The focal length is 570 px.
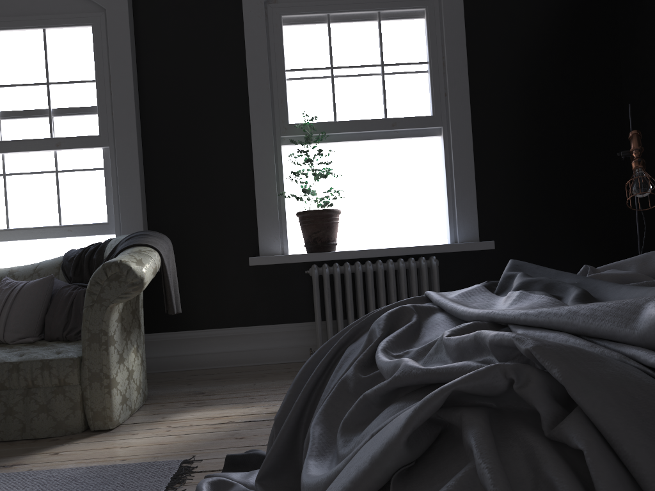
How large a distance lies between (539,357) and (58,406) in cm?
296

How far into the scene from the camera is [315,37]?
476cm

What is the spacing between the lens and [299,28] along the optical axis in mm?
4752

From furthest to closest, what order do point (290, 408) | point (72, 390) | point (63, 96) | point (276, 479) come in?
point (63, 96)
point (72, 390)
point (290, 408)
point (276, 479)

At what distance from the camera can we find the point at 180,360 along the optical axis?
187 inches

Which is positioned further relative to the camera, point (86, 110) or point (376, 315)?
point (86, 110)

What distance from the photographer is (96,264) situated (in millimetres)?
3928

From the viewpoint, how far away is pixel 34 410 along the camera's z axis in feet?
10.1

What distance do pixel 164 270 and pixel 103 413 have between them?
89cm

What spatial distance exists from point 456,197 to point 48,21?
3659mm

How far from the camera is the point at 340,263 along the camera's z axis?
4850 mm

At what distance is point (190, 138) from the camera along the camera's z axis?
4801 millimetres

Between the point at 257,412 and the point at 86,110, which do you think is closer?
the point at 257,412

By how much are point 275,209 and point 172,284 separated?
1.35 metres

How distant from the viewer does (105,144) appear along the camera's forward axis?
15.3 feet

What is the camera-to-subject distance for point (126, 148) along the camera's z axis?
464 cm

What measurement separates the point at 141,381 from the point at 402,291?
6.75ft

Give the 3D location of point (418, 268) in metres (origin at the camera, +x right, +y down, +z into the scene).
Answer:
(0.74, 0.10, 4.62)

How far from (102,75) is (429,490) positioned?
15.4ft

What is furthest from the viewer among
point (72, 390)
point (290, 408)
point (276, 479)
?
point (72, 390)

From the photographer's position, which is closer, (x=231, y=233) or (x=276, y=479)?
(x=276, y=479)

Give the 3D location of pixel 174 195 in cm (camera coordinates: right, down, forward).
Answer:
(-129, -52, 479)

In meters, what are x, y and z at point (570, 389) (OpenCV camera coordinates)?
(0.34, 0.19, 0.80)
